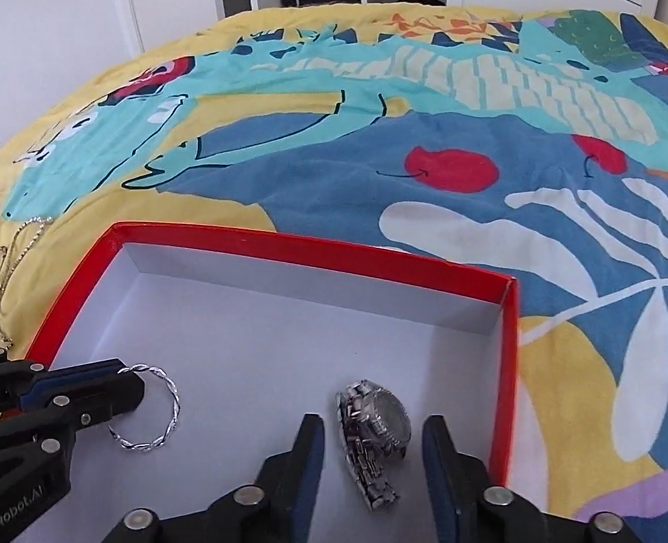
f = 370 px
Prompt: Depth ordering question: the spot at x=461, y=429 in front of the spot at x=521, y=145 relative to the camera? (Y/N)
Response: Y

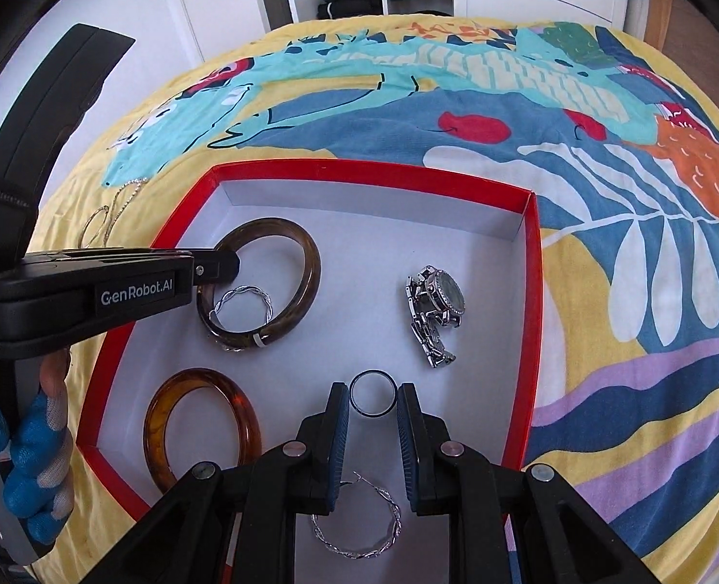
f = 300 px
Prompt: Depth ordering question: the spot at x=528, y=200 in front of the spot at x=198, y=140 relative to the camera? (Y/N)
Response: Y

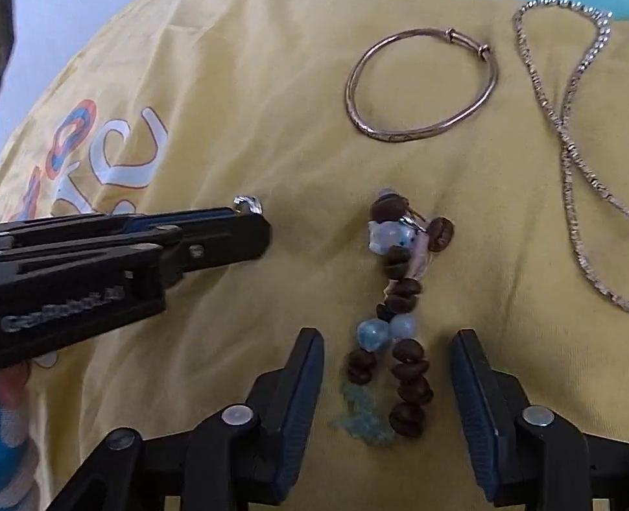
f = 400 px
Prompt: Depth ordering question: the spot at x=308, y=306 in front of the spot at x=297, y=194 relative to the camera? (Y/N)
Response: Y

